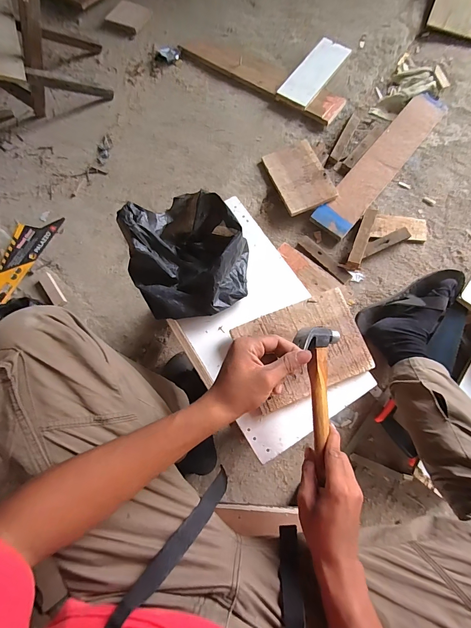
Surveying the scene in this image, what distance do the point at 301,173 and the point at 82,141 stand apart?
661 mm

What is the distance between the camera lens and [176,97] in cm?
96.0

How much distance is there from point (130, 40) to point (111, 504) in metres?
1.339

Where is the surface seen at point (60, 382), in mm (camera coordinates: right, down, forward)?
(-210, 83, 371)

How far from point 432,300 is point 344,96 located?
0.679 meters

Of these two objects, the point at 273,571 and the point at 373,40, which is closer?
the point at 273,571

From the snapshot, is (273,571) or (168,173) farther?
(168,173)

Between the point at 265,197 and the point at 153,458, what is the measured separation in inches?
29.29

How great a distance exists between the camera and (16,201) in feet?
2.910

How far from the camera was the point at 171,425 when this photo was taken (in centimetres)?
33.4

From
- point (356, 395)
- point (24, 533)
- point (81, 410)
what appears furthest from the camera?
point (356, 395)

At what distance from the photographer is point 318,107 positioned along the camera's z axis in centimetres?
89.5

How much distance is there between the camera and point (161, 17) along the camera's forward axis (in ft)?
3.496

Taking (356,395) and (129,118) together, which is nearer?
(356,395)

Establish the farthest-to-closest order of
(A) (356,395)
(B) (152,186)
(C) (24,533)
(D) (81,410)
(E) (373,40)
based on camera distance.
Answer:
(E) (373,40), (B) (152,186), (A) (356,395), (D) (81,410), (C) (24,533)

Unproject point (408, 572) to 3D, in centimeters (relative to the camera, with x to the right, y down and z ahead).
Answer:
(21.3, 31.7, 37.9)

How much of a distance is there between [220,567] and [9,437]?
289 millimetres

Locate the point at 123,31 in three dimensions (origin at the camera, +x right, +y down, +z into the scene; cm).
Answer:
(-38.2, -96.2, 104.9)

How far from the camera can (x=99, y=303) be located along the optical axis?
0.794m

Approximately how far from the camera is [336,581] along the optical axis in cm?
34.0

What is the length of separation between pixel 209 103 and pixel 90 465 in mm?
1026

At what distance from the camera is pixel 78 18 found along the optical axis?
1.062 metres

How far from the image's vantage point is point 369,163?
34.01 inches
